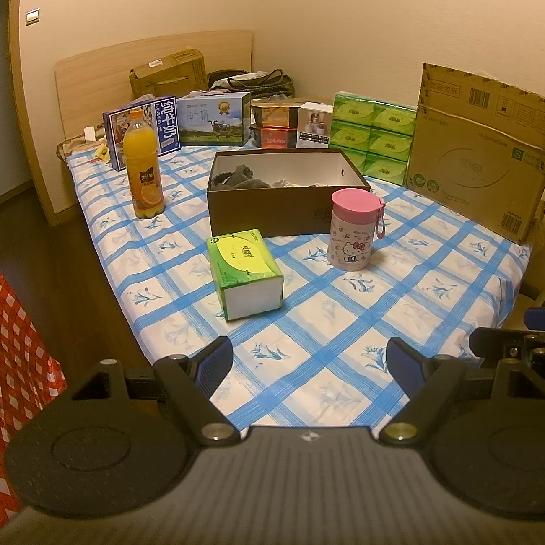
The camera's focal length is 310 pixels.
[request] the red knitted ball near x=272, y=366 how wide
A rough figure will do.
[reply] not in frame
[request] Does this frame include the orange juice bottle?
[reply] yes
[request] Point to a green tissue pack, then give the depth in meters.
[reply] x=245, y=273, 0.47 m
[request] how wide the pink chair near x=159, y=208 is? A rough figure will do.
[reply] pink chair not found
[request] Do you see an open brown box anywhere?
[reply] yes
